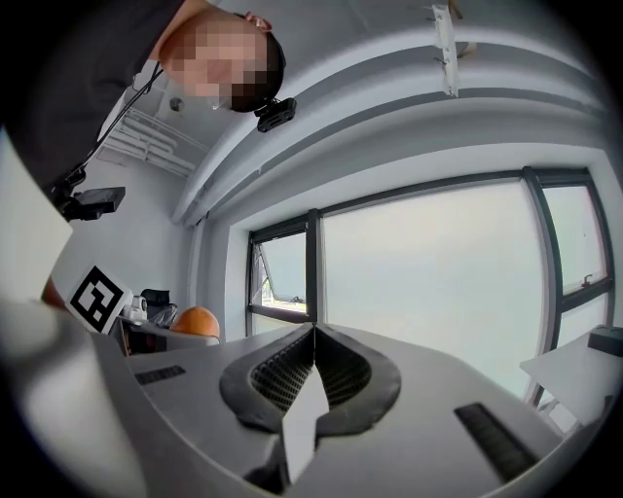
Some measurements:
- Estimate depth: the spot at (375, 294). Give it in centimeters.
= 90.1
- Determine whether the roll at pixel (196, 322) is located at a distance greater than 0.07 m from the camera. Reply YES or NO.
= YES.
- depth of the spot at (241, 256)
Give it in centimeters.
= 153.1
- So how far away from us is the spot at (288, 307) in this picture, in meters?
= 1.532
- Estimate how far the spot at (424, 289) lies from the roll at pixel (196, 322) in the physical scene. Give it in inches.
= 40.0
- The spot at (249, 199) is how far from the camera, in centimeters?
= 129.9
